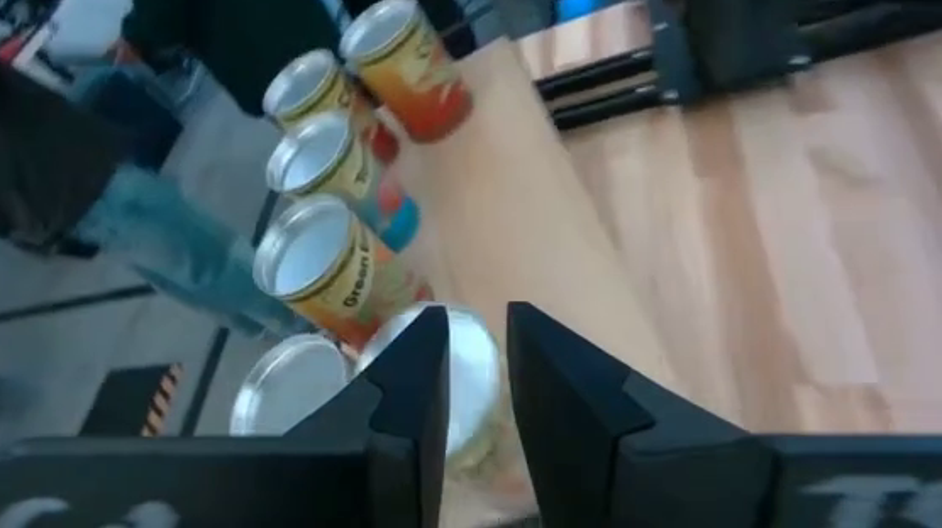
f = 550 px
Should the camera swing right or left to carry the silver lid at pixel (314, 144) away from the centre of the view?
(1) left
(2) right
2
Would cropping away the right half of the photo leave the silver lid in it?
(1) yes
(2) no
1
